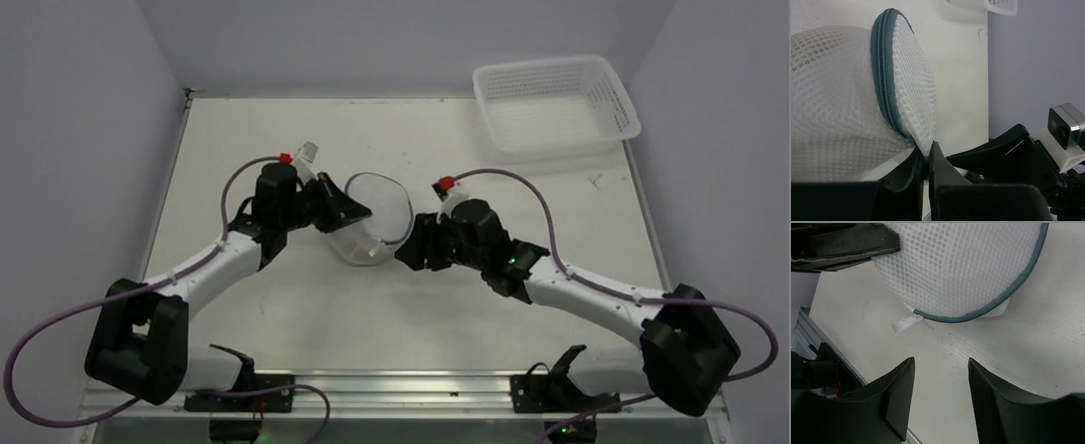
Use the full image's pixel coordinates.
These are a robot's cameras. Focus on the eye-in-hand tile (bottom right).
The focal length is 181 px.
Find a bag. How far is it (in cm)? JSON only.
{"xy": [961, 264], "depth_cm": 14.3}
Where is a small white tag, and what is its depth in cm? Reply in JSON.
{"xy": [906, 321], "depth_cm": 17.8}
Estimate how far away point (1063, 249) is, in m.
0.210
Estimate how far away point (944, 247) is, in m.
0.136
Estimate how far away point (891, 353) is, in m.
0.355
